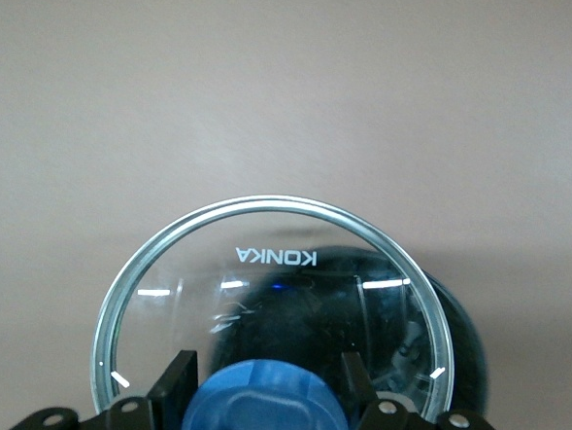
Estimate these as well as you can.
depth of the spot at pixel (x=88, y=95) 12.1 inches
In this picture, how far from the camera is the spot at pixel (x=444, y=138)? 12.0 inches
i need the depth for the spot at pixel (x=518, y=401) 12.0 inches
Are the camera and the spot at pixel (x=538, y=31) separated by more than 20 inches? no
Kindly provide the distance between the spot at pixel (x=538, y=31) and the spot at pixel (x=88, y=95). 14.4 inches
